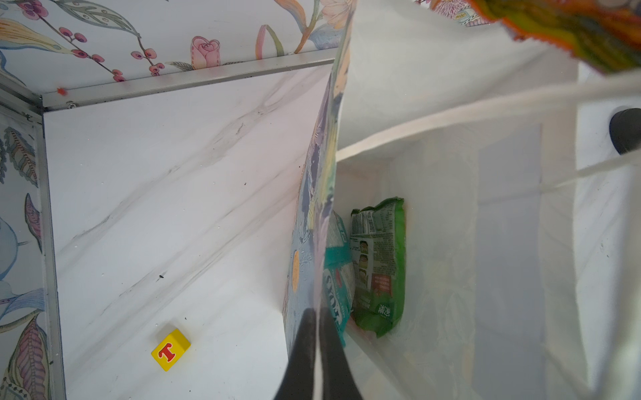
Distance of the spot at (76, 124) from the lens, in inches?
13.0in from the camera.
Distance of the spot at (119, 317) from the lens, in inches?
11.5in from the camera.
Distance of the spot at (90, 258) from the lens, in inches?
11.9in from the camera.
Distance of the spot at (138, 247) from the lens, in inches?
12.2in from the camera.
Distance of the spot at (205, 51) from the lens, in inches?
14.4in from the camera.
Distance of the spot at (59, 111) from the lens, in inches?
13.0in from the camera.
